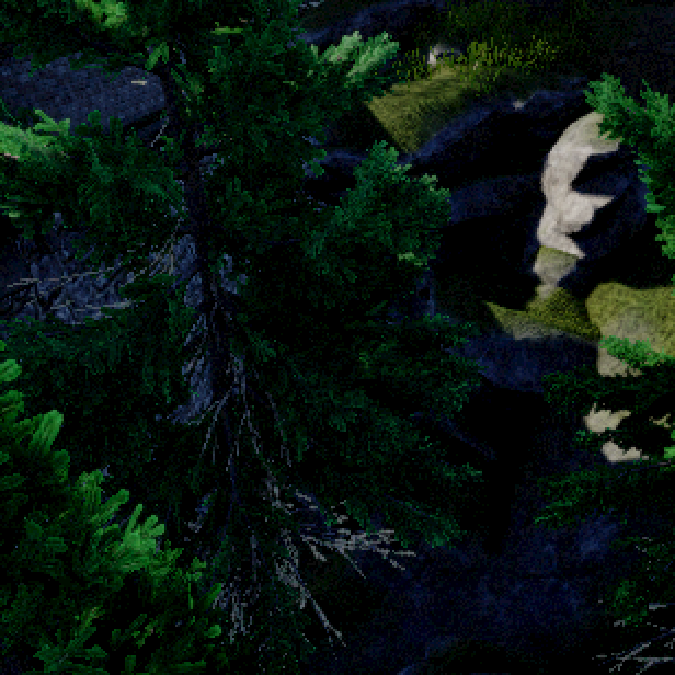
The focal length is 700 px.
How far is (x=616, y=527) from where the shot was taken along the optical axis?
10096 mm

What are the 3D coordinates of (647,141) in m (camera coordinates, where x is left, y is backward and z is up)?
(-2.19, -4.75, 1.38)

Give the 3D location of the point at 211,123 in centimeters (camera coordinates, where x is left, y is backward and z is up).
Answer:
(110, -649, 192)

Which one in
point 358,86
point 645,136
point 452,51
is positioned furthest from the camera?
point 452,51

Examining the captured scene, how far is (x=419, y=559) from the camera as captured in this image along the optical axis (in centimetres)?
1225

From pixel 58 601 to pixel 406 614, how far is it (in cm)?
962

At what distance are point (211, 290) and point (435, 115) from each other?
8.75 meters

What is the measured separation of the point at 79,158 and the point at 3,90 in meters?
4.02

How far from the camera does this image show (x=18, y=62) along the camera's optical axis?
355 inches

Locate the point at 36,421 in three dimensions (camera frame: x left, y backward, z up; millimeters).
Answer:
(1326, -3281, -379)

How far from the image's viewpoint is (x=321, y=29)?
67.2 feet

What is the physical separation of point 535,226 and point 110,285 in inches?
318

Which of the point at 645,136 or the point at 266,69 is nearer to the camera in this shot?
the point at 645,136

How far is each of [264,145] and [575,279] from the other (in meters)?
8.65

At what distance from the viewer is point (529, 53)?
637 inches

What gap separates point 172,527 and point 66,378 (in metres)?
2.62

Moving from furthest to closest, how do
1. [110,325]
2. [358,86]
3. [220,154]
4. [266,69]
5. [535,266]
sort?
1. [535,266]
2. [220,154]
3. [358,86]
4. [110,325]
5. [266,69]

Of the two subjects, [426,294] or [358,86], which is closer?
[358,86]

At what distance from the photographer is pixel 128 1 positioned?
5.57 m

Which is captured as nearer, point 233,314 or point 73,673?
point 73,673

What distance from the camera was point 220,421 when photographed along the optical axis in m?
8.09

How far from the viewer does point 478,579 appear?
11366 millimetres

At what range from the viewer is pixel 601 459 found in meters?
11.0
